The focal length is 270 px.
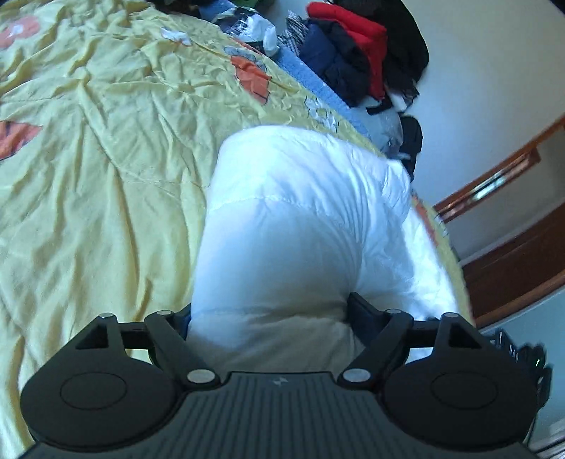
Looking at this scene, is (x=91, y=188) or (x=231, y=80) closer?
(x=91, y=188)

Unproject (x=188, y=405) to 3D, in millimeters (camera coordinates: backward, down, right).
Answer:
(-47, 39, -21)

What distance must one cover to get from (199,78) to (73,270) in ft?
0.893

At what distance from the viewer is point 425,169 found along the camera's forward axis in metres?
1.910

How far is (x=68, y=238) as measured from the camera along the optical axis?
12.5cm

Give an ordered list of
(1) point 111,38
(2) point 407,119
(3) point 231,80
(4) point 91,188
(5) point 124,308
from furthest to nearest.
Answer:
(2) point 407,119
(3) point 231,80
(1) point 111,38
(4) point 91,188
(5) point 124,308

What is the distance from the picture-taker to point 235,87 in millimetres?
326

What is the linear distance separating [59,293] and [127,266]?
0.046 meters

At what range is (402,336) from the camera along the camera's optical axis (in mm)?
78

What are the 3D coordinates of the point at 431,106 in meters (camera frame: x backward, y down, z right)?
(-1.648, -0.958, 1.151)

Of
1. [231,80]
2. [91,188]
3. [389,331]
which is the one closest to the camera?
[389,331]

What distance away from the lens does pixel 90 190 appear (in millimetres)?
149

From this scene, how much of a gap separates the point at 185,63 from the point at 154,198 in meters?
0.221

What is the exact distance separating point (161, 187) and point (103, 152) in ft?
0.193

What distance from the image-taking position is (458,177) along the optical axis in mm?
1810

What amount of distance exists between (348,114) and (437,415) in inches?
28.45

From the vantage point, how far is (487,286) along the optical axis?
5.842 feet

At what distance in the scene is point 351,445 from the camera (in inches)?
1.45

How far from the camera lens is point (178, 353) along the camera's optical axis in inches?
2.68

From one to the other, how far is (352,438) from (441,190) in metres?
2.338

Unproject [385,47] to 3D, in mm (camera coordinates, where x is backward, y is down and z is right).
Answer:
(-1135, -1019, 581)

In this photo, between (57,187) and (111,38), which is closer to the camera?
(57,187)

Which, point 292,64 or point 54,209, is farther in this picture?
point 292,64
